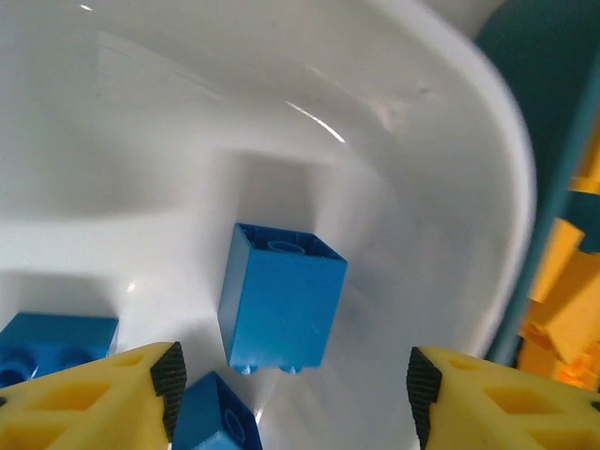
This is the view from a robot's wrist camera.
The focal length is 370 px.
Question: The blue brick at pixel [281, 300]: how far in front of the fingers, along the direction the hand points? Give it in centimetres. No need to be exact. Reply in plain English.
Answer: Close to 2 cm.

